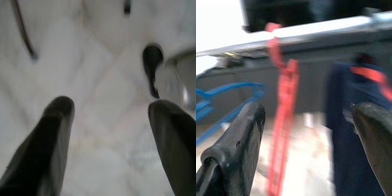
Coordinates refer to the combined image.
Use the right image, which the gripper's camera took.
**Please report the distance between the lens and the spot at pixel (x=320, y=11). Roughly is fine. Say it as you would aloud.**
Nine hundred twenty-five millimetres

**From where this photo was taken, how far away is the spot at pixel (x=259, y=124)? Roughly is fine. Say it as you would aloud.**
Eighty-six millimetres

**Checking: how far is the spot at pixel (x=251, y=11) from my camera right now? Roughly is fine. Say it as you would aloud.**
Eight hundred ninety-three millimetres

